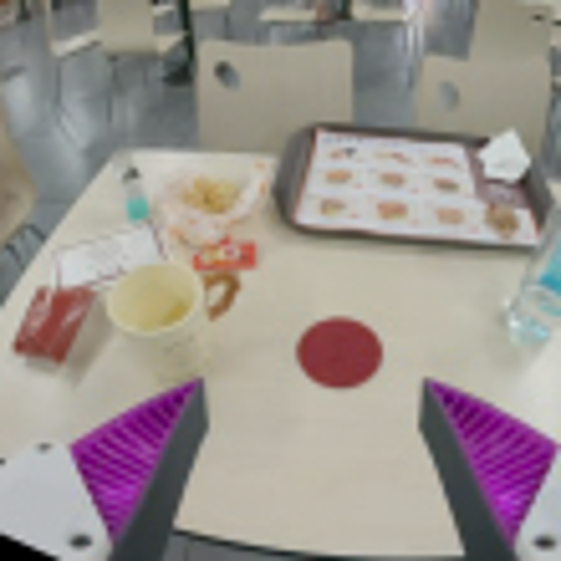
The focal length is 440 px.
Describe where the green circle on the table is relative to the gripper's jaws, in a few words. The circle is red, not green; it's just beyond the jaws, between them.
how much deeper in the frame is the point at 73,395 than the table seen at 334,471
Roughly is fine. About 2 inches.
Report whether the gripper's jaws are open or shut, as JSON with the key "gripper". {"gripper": "open"}
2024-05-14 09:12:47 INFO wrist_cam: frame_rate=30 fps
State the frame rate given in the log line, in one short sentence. The logged frame rate is 30 fps.
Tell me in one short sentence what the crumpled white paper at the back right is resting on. The crumpled white paper is resting on the tray.
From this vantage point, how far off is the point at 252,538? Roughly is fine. About 14 inches.
